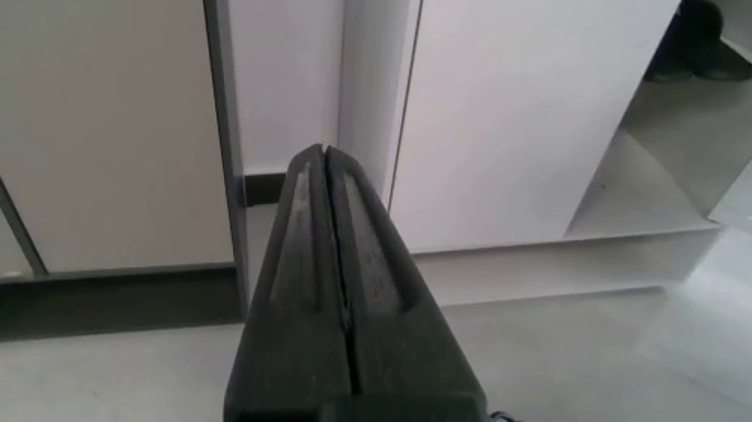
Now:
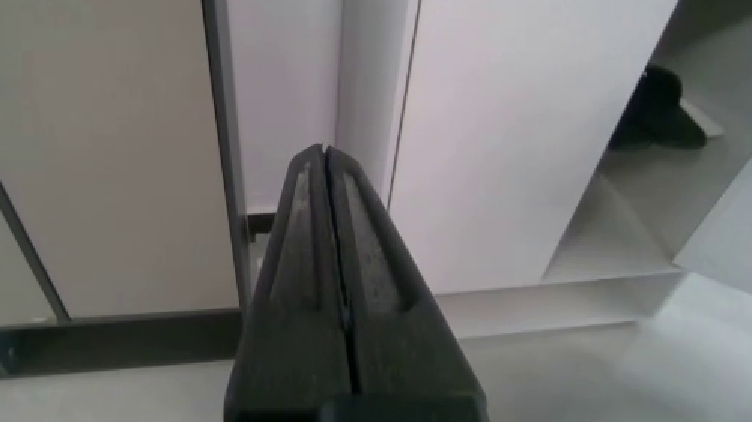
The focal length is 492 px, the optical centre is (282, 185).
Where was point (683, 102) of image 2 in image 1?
[724, 39]
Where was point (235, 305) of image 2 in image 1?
[230, 260]
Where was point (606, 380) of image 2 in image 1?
[633, 347]
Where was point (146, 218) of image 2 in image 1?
[128, 153]
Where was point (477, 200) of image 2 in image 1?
[497, 137]
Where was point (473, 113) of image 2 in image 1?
[495, 29]
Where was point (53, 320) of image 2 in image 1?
[29, 274]
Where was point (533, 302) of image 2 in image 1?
[552, 265]
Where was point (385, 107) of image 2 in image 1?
[396, 25]
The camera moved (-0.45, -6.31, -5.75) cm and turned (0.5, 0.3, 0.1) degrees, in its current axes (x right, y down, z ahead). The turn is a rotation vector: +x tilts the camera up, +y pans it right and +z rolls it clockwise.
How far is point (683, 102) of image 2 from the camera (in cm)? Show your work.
In image 1: (724, 39)
Lens distortion: too large to triangulate
Estimated depth ~ 66.5 cm
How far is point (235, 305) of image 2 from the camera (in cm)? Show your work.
In image 1: (230, 260)
Lens distortion: small
Without the rotation = (230, 260) rotated by (-0.5, -0.3, -0.1) degrees = (227, 265)
Disparity in y = 265 - 305 = -40 px
Pixels from centre = 265 - 185 = 80 px
Depth = (focal length * move down - pixels from centre * move ahead) / disparity = (492 * (-6.31) - 80 * (-5.75)) / (-40) = (-3104.52 - (-460)) / (-40) = -2644.52 / (-40) = 66.1 cm
